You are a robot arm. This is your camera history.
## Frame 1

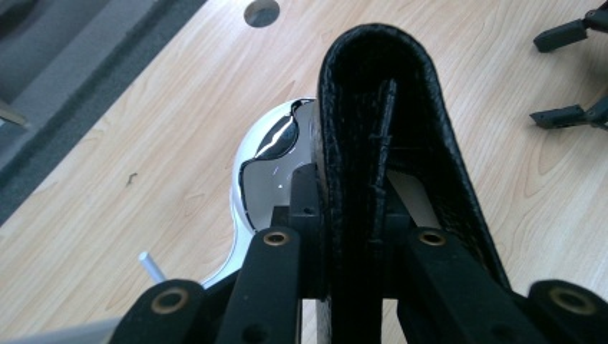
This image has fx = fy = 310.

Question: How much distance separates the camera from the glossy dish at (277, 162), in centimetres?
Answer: 22.5

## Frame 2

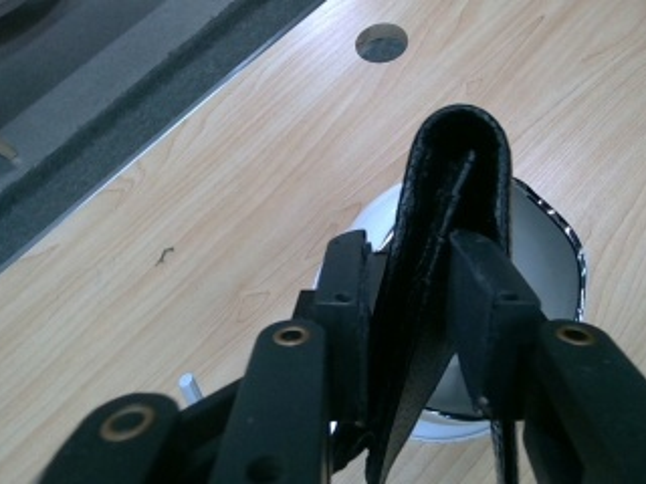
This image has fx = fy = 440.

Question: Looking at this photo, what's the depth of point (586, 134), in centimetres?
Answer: 32.8

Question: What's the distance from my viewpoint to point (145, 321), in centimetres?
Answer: 34.8

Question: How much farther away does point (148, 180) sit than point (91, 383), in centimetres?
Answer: 6.2

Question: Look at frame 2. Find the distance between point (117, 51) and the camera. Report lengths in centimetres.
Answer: 138.9

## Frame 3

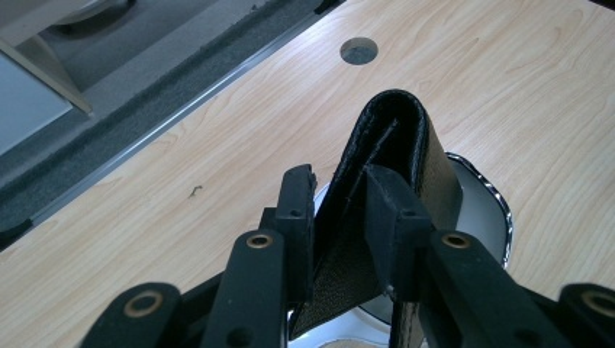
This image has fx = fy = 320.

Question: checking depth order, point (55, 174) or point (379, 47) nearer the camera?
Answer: point (379, 47)

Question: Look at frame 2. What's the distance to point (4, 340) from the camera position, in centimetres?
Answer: 36.8

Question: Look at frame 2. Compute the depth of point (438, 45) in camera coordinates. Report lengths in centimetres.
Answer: 39.1

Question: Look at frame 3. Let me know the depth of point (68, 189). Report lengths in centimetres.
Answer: 112.3

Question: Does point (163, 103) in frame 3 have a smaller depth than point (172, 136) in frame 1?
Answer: no

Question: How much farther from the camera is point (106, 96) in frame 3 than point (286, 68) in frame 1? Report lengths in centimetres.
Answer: 90.6

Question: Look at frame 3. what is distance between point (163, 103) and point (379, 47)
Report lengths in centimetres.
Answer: 106.3

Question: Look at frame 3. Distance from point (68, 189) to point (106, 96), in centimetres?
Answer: 41.2

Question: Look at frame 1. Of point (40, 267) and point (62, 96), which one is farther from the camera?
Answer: point (62, 96)

